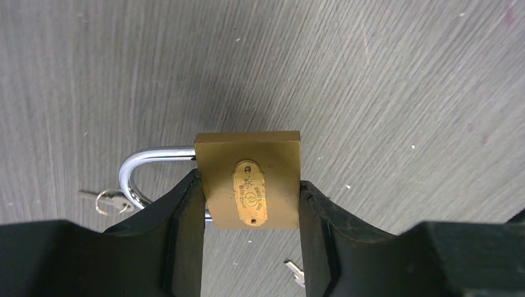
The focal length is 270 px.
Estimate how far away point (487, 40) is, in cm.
13.6
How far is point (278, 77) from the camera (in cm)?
15.1
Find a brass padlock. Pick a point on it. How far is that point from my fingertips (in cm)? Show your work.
Where the fingertips would meet: pixel (256, 182), depth: about 14.9 cm
Brass padlock: pixel (248, 162), depth: about 12.5 cm
Ahead = object depth - fingertip depth = 12.5 - 14.9 = -2.4 cm
Right of the fingertips: about -0.3 cm
Down from the fingertips: about -1.2 cm
Straight-line distance = sqrt(ahead^2 + right^2 + down^2) = sqrt((-2.4)^2 + (-0.3)^2 + (-1.2)^2) = 2.7 cm
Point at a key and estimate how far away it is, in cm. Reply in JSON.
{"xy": [117, 201], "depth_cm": 20.4}
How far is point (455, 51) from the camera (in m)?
0.140
